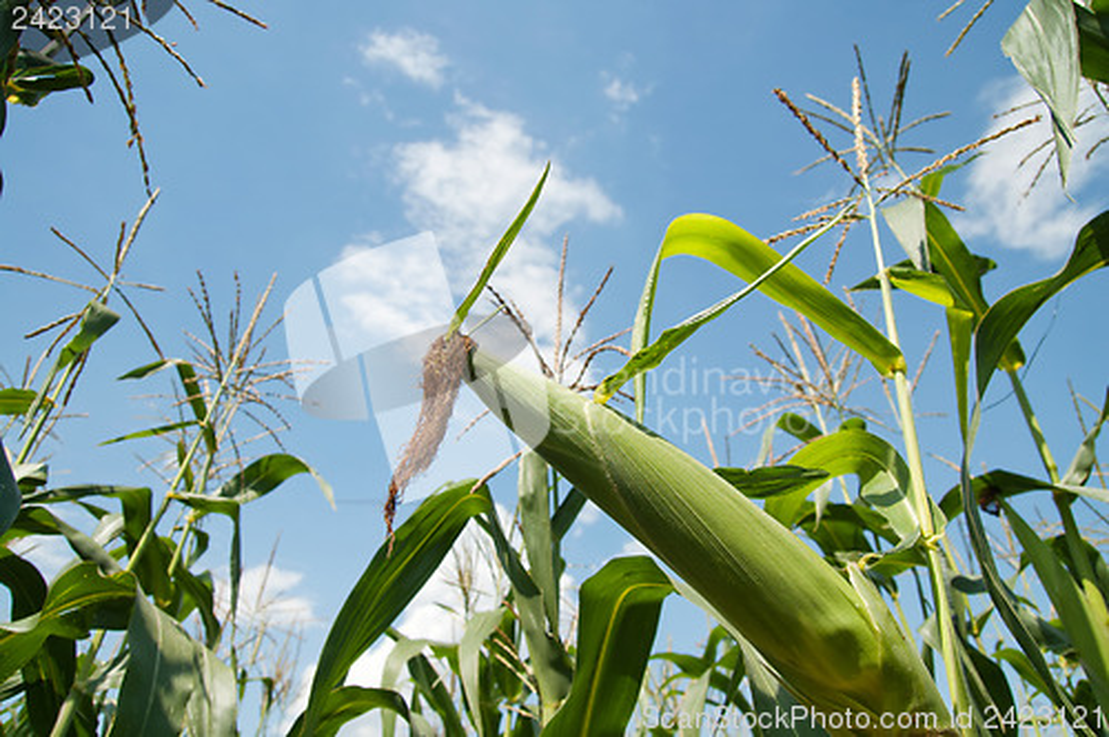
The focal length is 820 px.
(1) What depth would a depth sensor at the camera report for the curved leaf blade at <757, 276>?
Solution: It's about 1.093 m away.
(2) What's the spatial distance between the curved leaf blade at <757, 276> and the plant stem at <917, 480>?
Solution: Roughly 0.334 m in a straight line.
